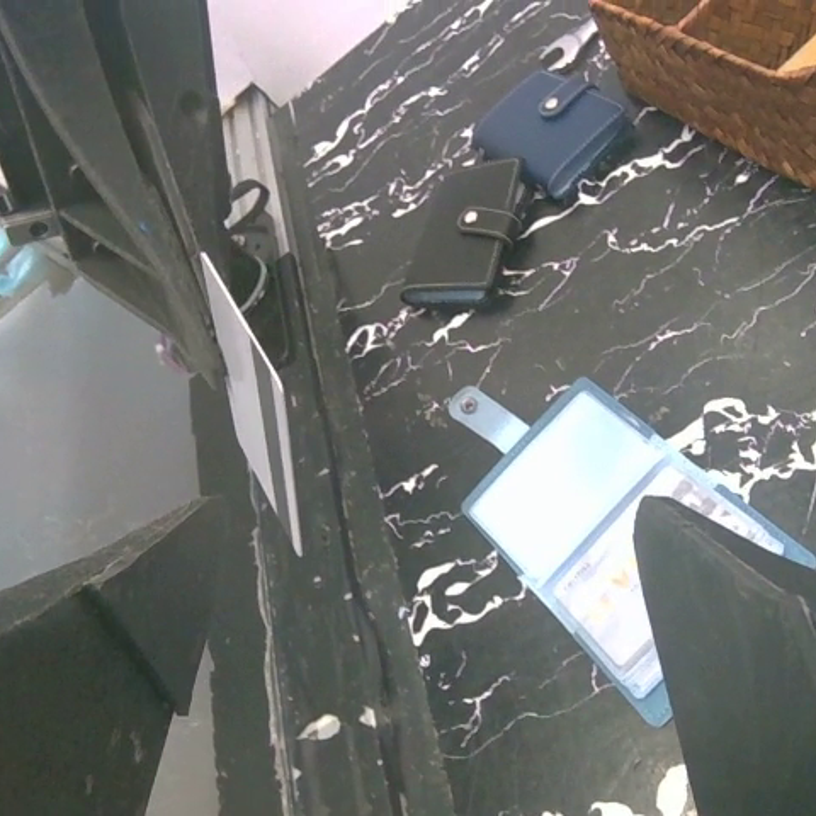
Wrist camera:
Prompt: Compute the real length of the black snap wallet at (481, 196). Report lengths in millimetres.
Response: 111 mm.

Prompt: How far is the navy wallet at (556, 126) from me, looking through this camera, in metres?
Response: 0.505 m.

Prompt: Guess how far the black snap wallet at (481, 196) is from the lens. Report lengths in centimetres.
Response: 51.1 cm.

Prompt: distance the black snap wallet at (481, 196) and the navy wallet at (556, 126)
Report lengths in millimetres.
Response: 69 mm.

